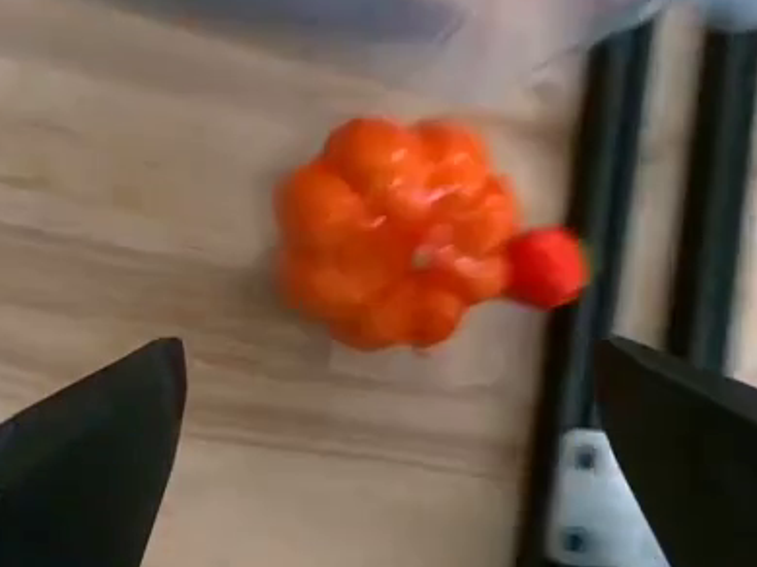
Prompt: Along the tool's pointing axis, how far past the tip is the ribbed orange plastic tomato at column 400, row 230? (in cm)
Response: 8.7

